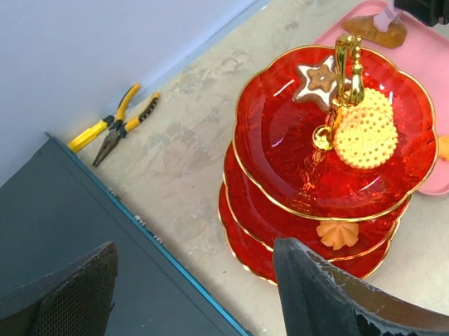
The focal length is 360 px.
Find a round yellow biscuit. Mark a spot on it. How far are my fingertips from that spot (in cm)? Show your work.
Where the fingertips would meet: at (201, 247), depth ~ 14.8 cm
Round yellow biscuit: at (367, 132), depth ~ 27.7 cm
Ahead = object depth - fingertip depth = 27.7 - 14.8 = 12.9 cm
Right of the fingertips ~ 12.3 cm
Down from the fingertips ~ -6.8 cm
Distance = sqrt(ahead**2 + right**2 + down**2) = sqrt(12.9**2 + 12.3**2 + (-6.8)**2) = 19.1 cm
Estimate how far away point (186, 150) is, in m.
0.57
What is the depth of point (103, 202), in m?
0.52
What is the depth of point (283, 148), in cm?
29.1
